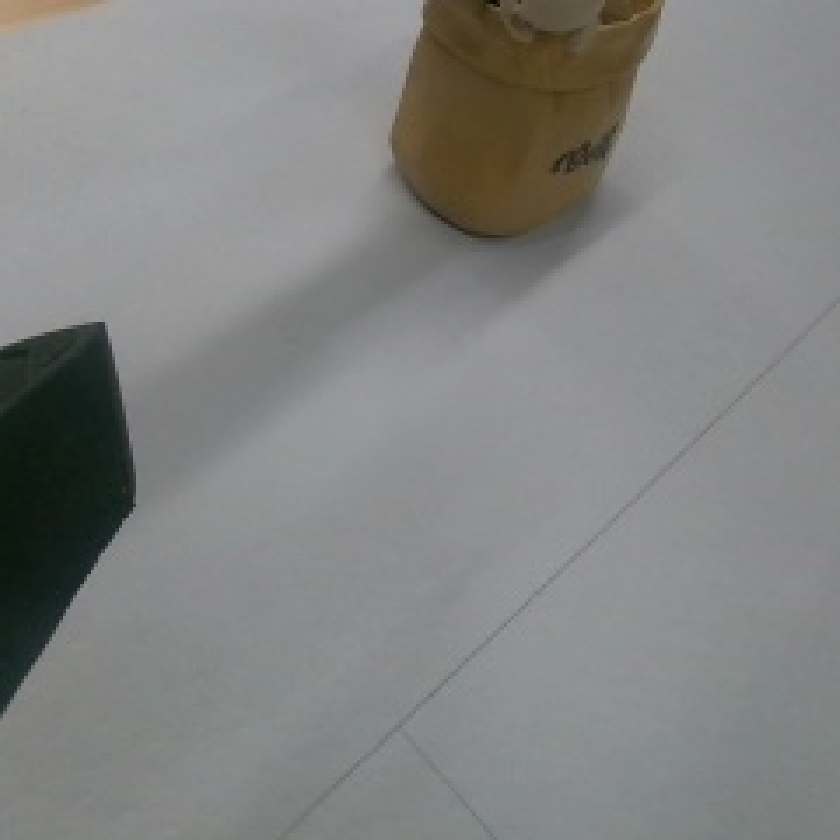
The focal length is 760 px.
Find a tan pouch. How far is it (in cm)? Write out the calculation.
Pixel: (519, 110)
Edge pixels: (406, 75), (616, 129)
Size in pixels = √((616 − 406)² + (129 − 75)²) = 217 px
Real size ≈ 7.3 cm
Distance from the camera = focal length × real size / size in pixels = 760 × 7.3 / 217 = 25.6 cm
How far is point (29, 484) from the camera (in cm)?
6.8
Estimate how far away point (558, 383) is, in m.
0.246
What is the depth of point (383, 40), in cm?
33.8
